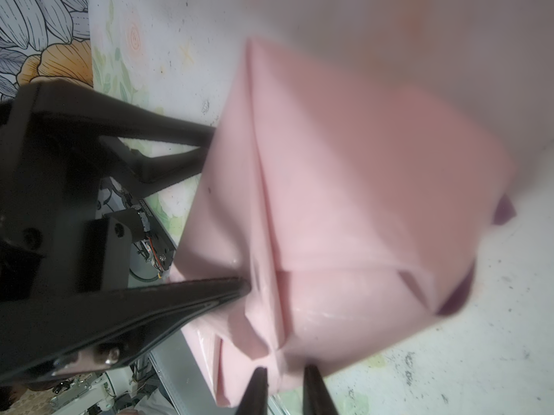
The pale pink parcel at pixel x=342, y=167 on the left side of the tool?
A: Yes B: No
B

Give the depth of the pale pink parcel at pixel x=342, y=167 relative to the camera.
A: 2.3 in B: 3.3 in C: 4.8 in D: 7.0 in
A

